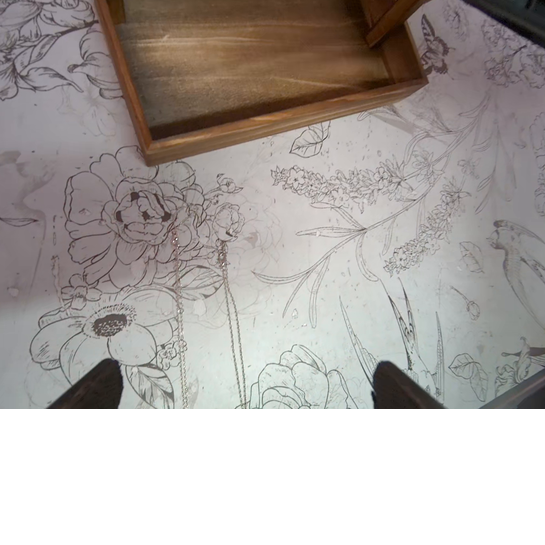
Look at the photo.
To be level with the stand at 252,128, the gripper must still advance 16.8 centimeters.
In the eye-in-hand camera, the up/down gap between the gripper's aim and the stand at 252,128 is 5.3 centimeters up.
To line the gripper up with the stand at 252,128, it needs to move 0.3 centimeters right.
